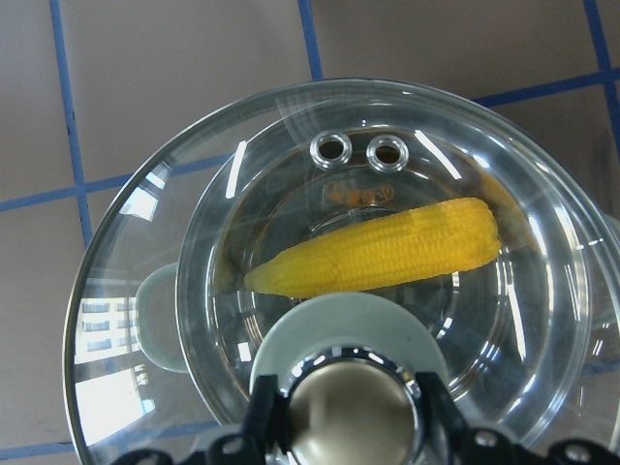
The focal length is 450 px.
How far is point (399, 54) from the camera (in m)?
0.398
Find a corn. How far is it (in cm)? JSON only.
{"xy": [444, 237], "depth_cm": 28.9}
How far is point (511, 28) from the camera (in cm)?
38.7
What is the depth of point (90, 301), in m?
0.202
